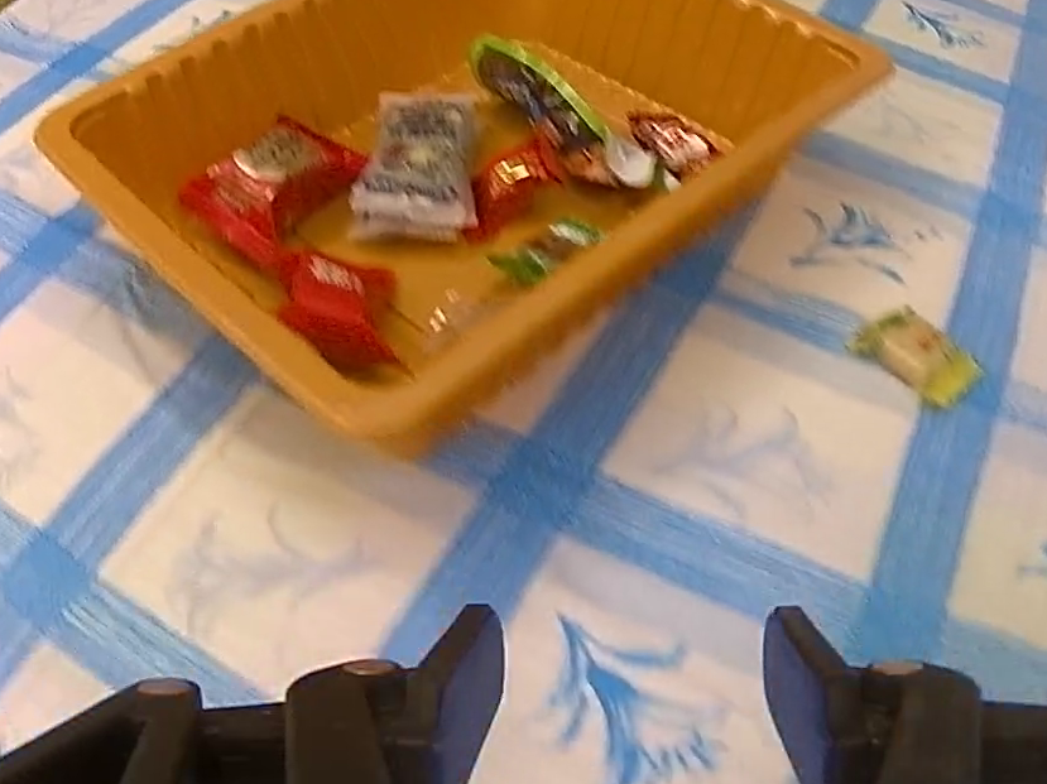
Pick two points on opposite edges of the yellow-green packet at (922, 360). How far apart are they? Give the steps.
Actual size ~ 4.4 cm
Edge pixels: (870, 321), (966, 393)
Size in pixels = sqrt((966 - 870)**2 + (393 - 321)**2) = 120 px
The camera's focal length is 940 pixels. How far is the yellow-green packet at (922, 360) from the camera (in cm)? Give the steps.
Depth = focal length * actual size / size in pixels = 940 * 4.4 / 120 = 34.5 cm
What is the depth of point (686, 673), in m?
0.256
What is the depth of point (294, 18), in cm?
35.4
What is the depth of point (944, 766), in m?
0.077
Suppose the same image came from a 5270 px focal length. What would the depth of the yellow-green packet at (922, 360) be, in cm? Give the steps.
Depth = focal length * actual size / size in pixels = 5270 * 4.4 / 120 = 193.2 cm
